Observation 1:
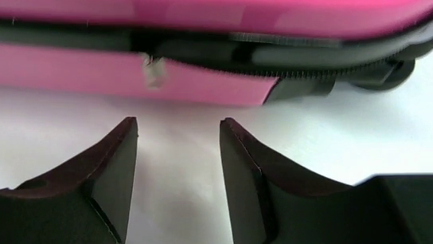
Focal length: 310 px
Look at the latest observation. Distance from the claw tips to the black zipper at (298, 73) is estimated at 6.0 cm.
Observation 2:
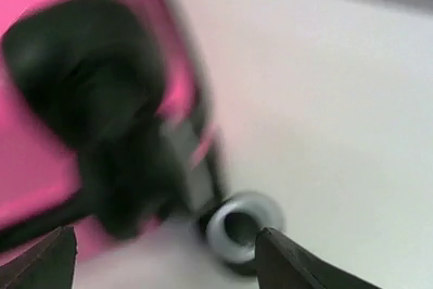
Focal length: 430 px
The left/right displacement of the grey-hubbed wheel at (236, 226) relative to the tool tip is 4.9 cm to the right.
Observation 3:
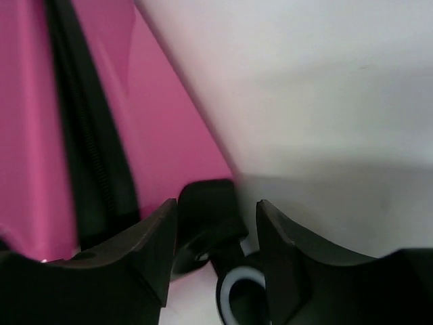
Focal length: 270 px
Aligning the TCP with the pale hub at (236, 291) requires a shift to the right.
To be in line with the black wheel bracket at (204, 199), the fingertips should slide 0.9 cm to the left.
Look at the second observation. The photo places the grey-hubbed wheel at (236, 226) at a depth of 30.5 cm.
